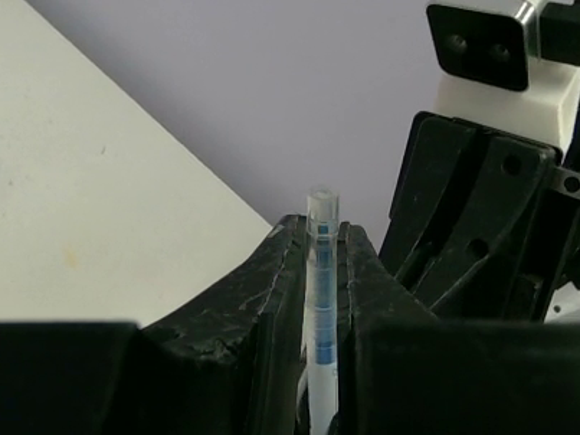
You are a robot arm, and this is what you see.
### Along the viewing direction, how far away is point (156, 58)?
About 0.804 metres

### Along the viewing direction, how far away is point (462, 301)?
About 0.212 metres

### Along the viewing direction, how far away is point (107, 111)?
About 0.738 metres

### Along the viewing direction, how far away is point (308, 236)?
About 0.134 metres

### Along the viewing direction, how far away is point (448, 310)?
About 0.205 metres

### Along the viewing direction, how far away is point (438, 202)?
About 0.211 metres

